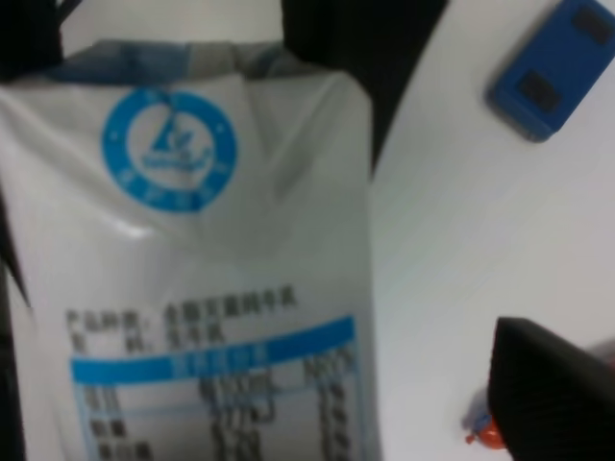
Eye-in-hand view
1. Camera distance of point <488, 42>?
Roughly 40.1 centimetres.
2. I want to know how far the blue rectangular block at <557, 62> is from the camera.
Roughly 37.1 centimetres.
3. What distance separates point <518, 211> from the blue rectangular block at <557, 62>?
Roughly 9.6 centimetres.
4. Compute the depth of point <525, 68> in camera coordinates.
Roughly 36.9 centimetres.
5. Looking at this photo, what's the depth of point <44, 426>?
Roughly 33.5 centimetres.
